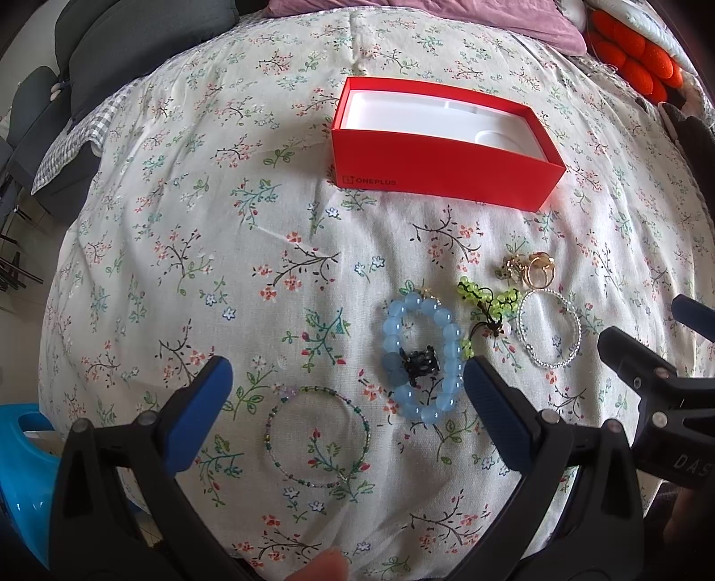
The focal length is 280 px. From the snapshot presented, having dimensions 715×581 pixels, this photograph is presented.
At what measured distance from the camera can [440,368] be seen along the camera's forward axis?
6.12 inches

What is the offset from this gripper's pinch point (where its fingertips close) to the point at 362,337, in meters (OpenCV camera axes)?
(0.011, 0.000, 0.035)

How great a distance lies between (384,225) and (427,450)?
15.3 cm

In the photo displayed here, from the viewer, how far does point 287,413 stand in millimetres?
148

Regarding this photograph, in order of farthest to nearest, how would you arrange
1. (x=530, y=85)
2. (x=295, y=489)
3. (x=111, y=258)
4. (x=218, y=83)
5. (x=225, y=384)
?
(x=218, y=83), (x=530, y=85), (x=111, y=258), (x=295, y=489), (x=225, y=384)

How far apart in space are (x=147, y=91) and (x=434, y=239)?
609 millimetres

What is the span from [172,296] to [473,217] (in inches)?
9.40

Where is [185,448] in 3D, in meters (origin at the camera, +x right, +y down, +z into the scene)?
(-0.049, 0.051, 0.062)

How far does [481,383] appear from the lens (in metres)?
0.090

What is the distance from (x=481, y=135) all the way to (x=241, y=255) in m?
0.217

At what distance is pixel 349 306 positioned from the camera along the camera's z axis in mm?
173

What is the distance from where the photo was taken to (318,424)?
5.69 inches

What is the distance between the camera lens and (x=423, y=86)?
0.630 feet

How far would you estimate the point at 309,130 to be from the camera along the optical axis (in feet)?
0.774

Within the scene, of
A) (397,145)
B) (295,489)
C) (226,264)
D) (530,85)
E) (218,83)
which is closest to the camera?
(295,489)

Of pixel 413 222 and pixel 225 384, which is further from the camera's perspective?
pixel 413 222

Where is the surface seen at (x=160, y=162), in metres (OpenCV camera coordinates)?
(-0.245, -0.156, 0.279)

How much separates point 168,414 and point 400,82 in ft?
0.890

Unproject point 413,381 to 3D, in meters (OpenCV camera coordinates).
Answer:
(0.040, 0.060, 0.152)

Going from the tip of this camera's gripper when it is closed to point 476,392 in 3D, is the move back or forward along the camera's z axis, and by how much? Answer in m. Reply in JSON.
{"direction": "back", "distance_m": 0.037}

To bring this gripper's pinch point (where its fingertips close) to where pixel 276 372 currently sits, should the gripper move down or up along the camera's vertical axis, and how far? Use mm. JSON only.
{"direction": "down", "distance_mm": 22}

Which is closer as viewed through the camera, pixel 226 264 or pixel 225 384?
pixel 225 384

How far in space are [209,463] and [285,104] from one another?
13.39 inches

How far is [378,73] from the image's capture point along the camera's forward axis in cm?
27.2

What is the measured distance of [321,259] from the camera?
0.185 m

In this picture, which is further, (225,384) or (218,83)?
(218,83)

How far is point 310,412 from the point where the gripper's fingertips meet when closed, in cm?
5.0
